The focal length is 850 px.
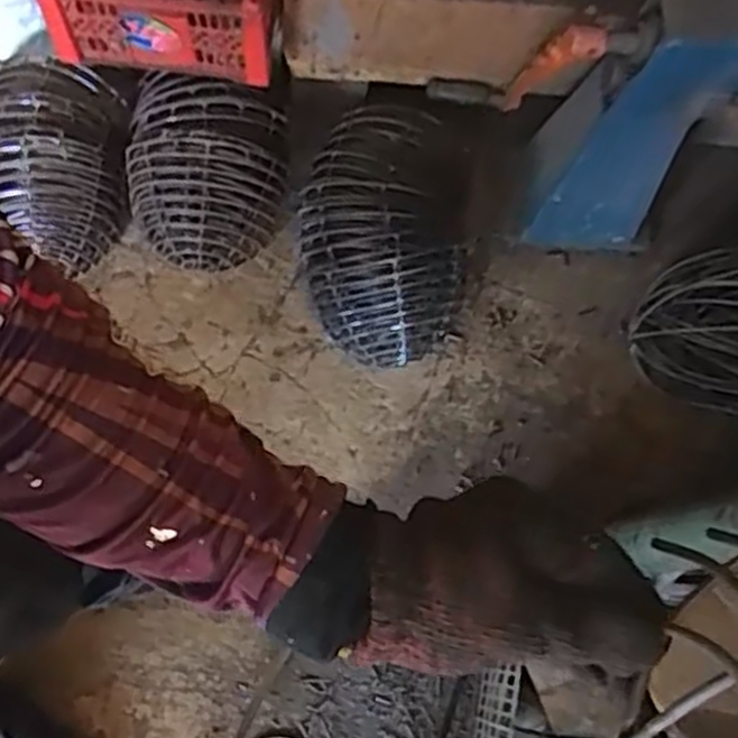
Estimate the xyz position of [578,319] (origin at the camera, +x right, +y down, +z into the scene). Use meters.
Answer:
(0.320, -0.069, 1.377)

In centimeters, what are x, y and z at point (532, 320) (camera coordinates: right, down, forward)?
(25.0, -6.8, 137.8)

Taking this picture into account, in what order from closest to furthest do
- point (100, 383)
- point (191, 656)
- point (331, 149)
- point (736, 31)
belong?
point (100, 383), point (736, 31), point (191, 656), point (331, 149)

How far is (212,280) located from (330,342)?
0.207 metres

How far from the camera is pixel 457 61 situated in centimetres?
132.9

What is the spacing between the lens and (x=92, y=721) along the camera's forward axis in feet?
3.698

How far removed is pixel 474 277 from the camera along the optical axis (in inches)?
55.19

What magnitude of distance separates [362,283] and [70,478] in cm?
91.9

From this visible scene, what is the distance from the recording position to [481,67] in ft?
4.383

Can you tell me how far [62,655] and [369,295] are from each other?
67.6 centimetres

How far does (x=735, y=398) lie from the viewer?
1.288m

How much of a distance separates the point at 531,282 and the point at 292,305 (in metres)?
0.381

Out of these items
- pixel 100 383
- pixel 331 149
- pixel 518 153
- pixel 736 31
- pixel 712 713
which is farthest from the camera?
pixel 518 153

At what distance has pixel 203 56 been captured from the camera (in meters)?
1.237

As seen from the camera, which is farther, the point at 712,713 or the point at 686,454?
the point at 686,454

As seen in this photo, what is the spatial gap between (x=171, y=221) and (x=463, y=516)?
3.325 ft

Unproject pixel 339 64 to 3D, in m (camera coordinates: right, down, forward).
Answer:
(-0.050, -0.442, 1.325)

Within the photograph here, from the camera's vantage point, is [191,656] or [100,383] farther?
[191,656]

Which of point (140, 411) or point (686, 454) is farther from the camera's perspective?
point (686, 454)

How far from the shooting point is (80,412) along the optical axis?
33.0 centimetres

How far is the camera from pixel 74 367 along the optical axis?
1.095 feet

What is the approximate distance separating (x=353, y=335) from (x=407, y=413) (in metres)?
0.154

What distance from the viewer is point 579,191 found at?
1.264m
